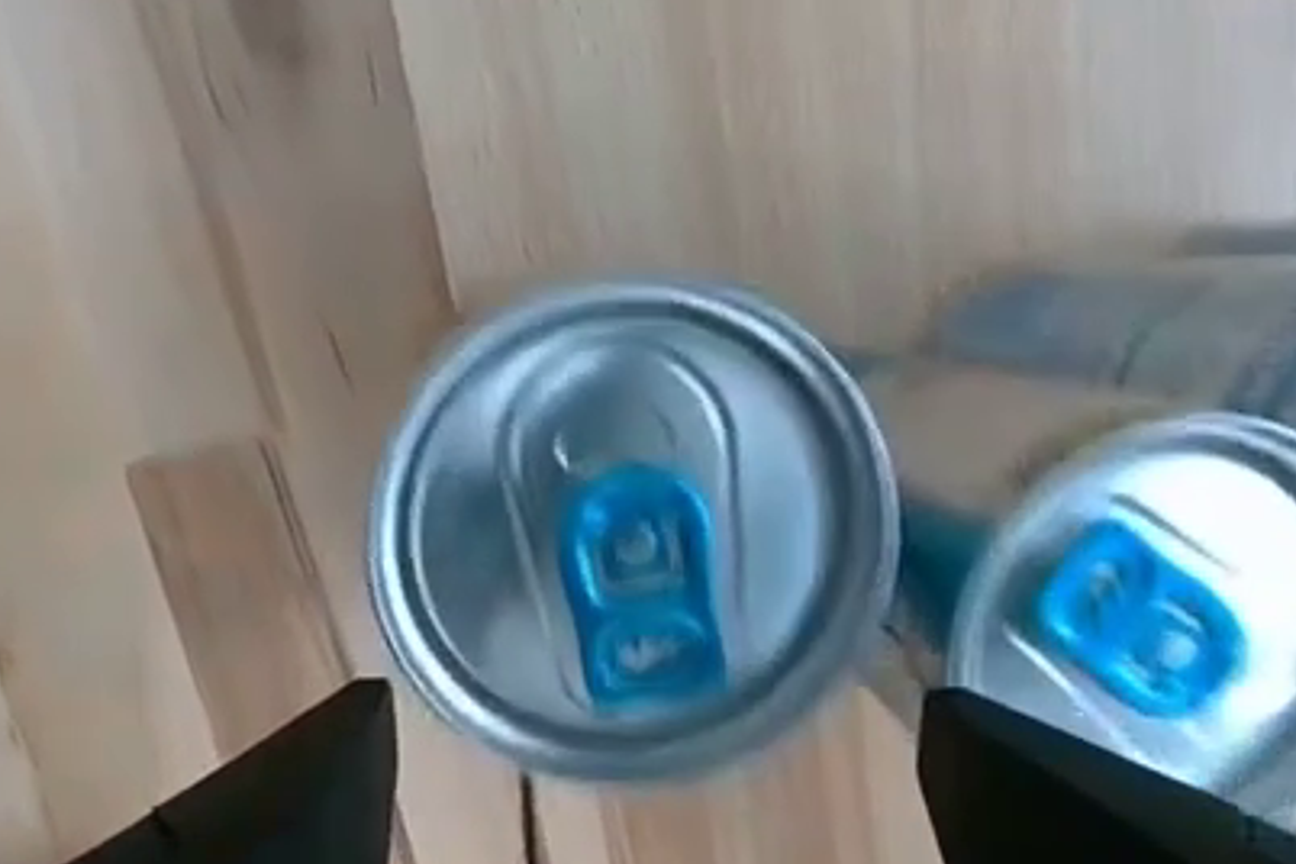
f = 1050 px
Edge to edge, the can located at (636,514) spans 5.2 cm.
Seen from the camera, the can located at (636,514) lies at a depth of 10.2 cm.
